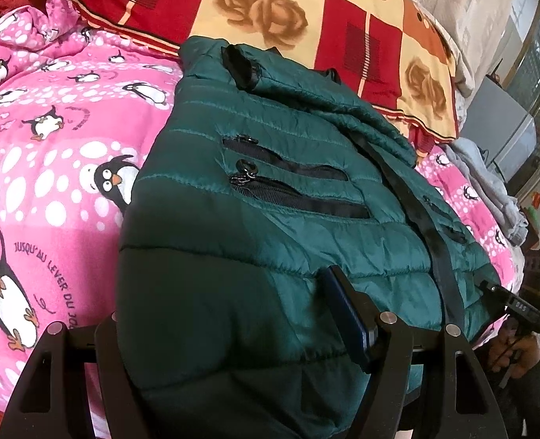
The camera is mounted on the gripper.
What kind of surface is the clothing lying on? A pink penguin-print fabric
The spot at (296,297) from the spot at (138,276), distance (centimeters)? 6.9 cm
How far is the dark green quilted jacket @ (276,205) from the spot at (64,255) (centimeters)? 11.8 cm
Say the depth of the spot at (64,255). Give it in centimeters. 8.6 cm
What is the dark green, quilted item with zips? A jacket
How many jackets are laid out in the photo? There is one jacket.
